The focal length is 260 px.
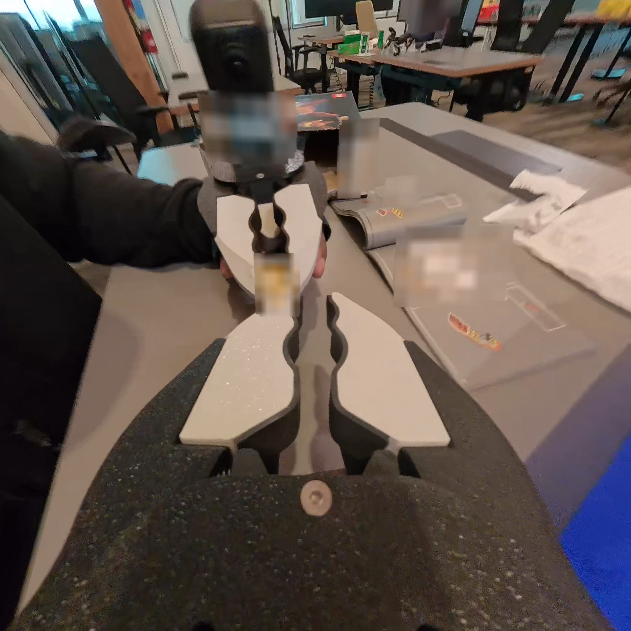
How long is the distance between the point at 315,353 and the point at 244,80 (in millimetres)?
202

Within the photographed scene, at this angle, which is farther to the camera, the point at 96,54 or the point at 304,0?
the point at 304,0

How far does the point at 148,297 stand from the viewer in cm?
30.4

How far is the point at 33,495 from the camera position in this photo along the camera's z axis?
173 mm

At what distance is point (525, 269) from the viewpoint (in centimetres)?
28.5

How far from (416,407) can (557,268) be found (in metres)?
0.32

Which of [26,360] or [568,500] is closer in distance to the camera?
[568,500]

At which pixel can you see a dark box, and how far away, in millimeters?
[321,116], 464 millimeters

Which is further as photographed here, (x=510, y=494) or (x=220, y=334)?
(x=220, y=334)

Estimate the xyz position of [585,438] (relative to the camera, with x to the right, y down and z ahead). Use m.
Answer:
(0.180, 0.082, 0.176)

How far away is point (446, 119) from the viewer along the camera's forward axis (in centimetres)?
64.5

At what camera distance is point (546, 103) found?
348.6cm

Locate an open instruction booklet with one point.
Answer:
(428, 222)

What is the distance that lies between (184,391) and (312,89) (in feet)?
16.30

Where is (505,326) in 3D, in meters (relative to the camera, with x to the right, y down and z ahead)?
(0.171, 0.010, 0.238)

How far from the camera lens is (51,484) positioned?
186 millimetres

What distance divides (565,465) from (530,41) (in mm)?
3433

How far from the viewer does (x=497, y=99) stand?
7.115 feet

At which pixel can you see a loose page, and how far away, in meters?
[478,324], 0.241 meters

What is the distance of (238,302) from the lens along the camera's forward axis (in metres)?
0.29
